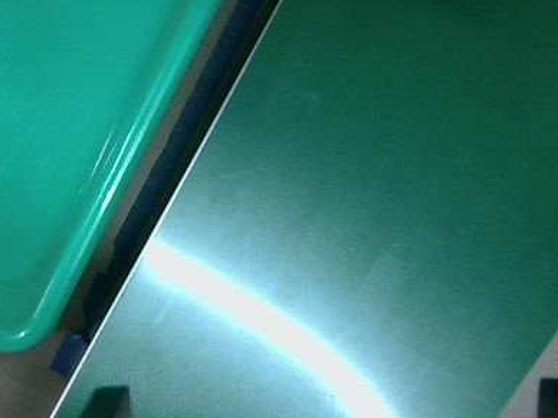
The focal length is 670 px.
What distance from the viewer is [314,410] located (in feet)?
0.872

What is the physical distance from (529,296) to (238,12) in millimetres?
169

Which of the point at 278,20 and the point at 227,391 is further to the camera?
the point at 227,391

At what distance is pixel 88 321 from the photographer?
0.338 m

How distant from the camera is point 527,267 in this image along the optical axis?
0.246 m

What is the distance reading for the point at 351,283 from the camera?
0.252 meters

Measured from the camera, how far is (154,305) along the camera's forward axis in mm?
259

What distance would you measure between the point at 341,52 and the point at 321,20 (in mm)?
13

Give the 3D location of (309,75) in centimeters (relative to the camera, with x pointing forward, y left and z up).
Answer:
(23.4, -1.1, 4.7)

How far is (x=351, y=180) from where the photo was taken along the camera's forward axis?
0.243 m

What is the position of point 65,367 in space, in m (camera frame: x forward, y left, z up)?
(0.344, 0.107, -0.079)

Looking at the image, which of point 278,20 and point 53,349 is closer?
point 278,20

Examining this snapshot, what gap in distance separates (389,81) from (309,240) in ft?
0.213

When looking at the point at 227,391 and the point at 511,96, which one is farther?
the point at 227,391

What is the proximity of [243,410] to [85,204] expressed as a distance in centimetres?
11.5

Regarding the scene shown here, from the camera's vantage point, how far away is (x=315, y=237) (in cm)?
24.9

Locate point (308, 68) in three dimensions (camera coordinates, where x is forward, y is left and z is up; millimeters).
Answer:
(233, -10, 50)

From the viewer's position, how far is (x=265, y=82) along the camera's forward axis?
23.5cm

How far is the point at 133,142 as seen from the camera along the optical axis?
285 mm

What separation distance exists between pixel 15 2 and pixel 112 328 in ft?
0.497

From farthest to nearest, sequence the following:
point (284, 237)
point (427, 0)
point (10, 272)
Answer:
point (10, 272)
point (284, 237)
point (427, 0)

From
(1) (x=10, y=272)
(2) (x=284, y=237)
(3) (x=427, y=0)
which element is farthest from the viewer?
(1) (x=10, y=272)

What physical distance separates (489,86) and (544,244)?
0.201ft
